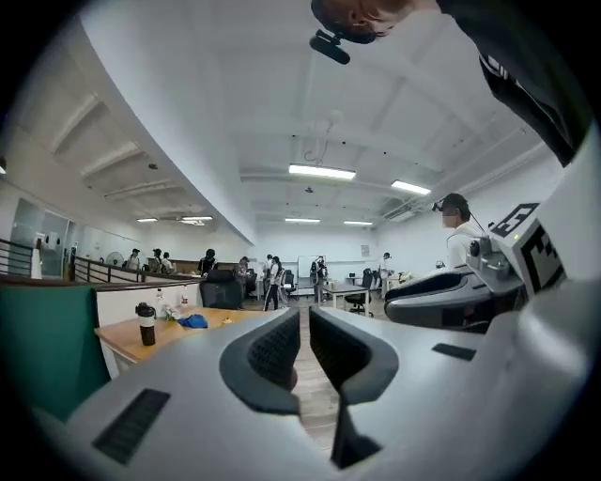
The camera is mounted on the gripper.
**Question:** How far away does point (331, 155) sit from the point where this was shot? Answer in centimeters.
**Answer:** I'd estimate 288.2 cm.

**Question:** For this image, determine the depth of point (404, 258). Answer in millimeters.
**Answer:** That's 4486 mm.

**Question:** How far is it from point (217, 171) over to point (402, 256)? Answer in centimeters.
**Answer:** My estimate is 607.0 cm.

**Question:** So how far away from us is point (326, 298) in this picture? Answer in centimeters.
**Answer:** 488.3 cm or so.

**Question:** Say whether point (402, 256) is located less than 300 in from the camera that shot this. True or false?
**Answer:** true

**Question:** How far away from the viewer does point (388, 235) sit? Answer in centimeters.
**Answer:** Estimated at 542.1 cm.

